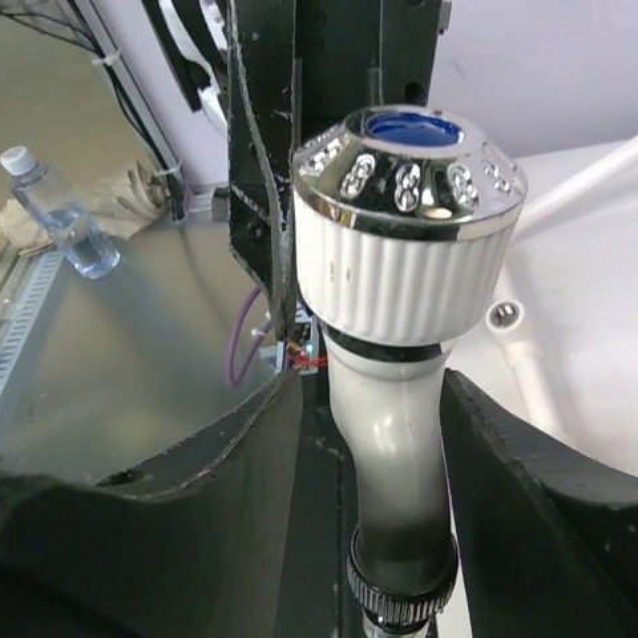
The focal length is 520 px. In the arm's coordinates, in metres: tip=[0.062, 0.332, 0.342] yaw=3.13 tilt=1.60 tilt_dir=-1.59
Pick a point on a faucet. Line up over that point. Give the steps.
Faucet: at (400, 246)
Where the gripper would land: (368, 380)
Error right in the image ≈ 0.016 m
Error up in the image ≈ -0.023 m, ignoring height (the point only appears above the landing spot because of the viewpoint)
Image right, in the arm's axes = (cos(yaw), sin(yaw)) = (cos(3.13), sin(3.13)) = (-1.000, 0.012)
Image up, in the arm's axes = (-sin(yaw), cos(yaw)) = (-0.012, -1.000)
Move = error right × image right + error up × image up = 0.016 × (-1.000, 0.012) + (-0.023) × (-0.012, -1.000) = (-0.016, 0.023) m
Target = tip + move = (0.062, 0.332) + (-0.016, 0.023) = (0.046, 0.355) m
Length of the move = √((-0.016)² + 0.023²) = 0.028 m
Lined up before the move (within 0.02 m)? 0.028 ≥ 0.02, so no
